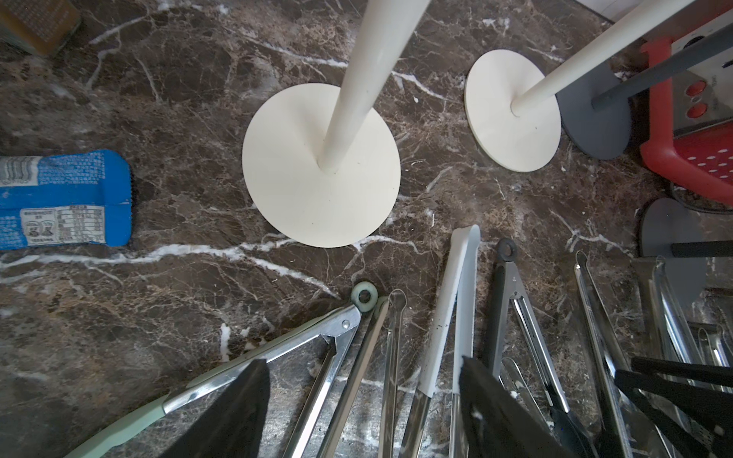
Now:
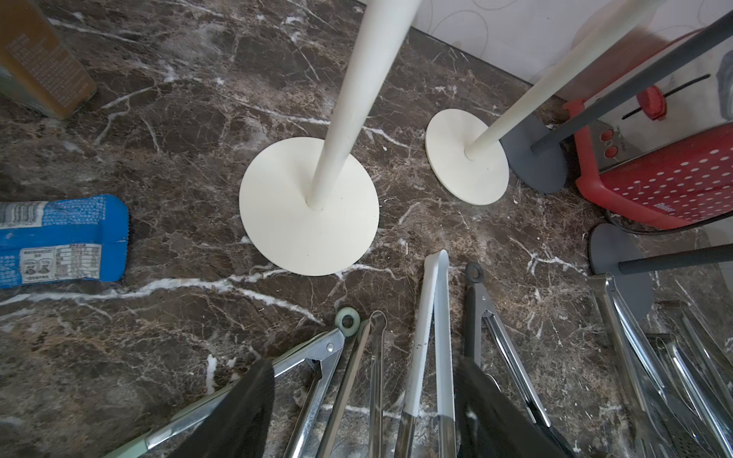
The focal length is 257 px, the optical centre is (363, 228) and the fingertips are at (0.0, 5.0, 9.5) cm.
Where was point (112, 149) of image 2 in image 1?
[106, 95]
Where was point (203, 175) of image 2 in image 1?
[208, 129]
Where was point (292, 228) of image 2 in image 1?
[302, 193]
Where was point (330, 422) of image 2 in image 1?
[344, 394]
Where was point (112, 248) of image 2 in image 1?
[115, 210]
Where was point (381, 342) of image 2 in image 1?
[400, 318]
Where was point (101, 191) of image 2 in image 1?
[99, 145]
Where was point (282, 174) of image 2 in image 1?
[290, 129]
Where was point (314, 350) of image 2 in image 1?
[328, 326]
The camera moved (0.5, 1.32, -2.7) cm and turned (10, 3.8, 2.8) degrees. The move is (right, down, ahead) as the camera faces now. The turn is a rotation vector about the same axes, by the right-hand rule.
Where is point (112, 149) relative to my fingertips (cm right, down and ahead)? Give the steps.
Match in image 1: (106, 95)
Lens distortion: small
Without the rotation = (106, 95) rotated by (-10, -3.8, -2.8) degrees = (84, 153)
Parallax in x = 84 - 112 = -28 px
Pixels from centre = 84 - 363 = -279 px
Depth = (focal length · move right - pixels from centre · move ahead) / parallax = (257 · 0.5 - (-279) · (-2.7)) / (-28) = (128.5 - 753.3) / (-28) = -624.8 / (-28) = 22.3 cm
Right of the camera ≈ -21.8 cm
Down from the camera ≈ -6.4 cm
Offset = (right, down, depth) - fingertips = (-21.8, -6.4, 22.3) - (0.0, 5.0, 9.5) = (-21.8, -11.4, 12.8) cm
If I closed now, would that point be between the fingertips? no
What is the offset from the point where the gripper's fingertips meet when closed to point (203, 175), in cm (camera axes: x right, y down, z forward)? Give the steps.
Match in image 1: (208, 129)
Lens distortion: small
Without the rotation = (208, 129) rotated by (-10, -3.8, -2.8) degrees = (188, 183)
Parallax in x = 188 - 203 = -15 px
Pixels from centre = 188 - 363 = -175 px
Depth = (focal length · move right - pixels from centre · move ahead) / parallax = (257 · 0.5 - (-175) · (-2.7)) / (-15) = (128.5 - 472.5) / (-15) = -344 / (-15) = 22.9 cm
Right of the camera ≈ -14.3 cm
Down from the camera ≈ -4.4 cm
Offset = (right, down, depth) - fingertips = (-14.3, -4.4, 22.9) - (0.0, 5.0, 9.5) = (-14.3, -9.4, 13.4) cm
If I closed now, would that point be between the fingertips? no
